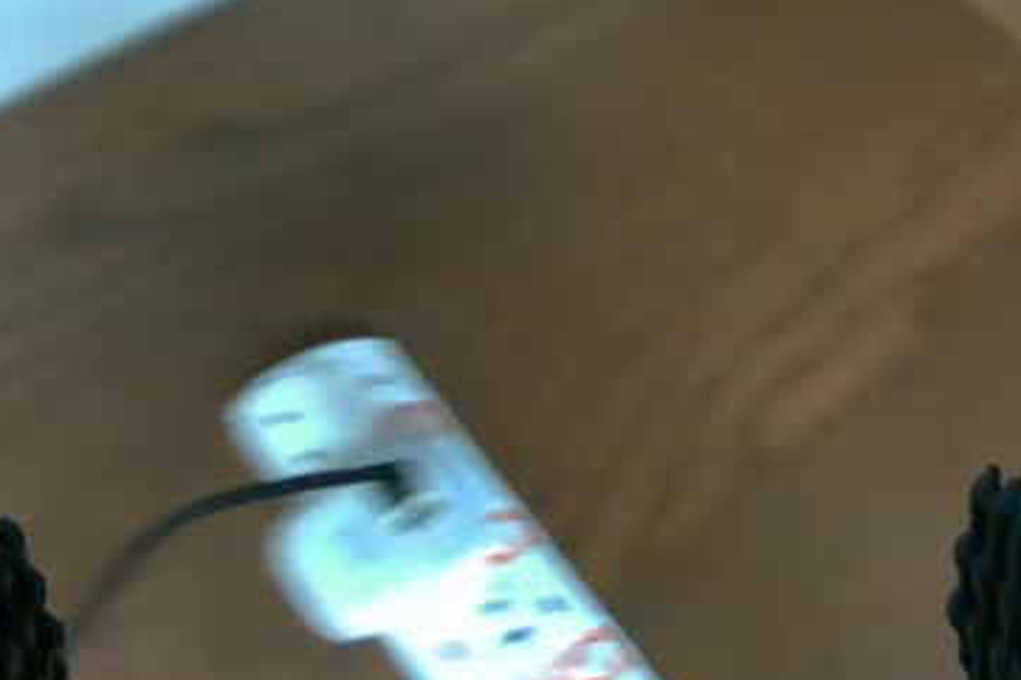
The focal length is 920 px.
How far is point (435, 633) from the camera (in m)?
0.328
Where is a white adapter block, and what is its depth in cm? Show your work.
Location: (438, 574)
Edge pixels: (384, 642), (537, 522)
Apparent size = sqrt((537 - 384)^2 + (642 - 522)^2) = 194 px
Actual size: about 7.1 cm
Distance = focal length * actual size / apparent size = 920 * 7.1 / 194 = 33.7 cm
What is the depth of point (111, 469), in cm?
37.4
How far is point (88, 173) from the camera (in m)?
0.437
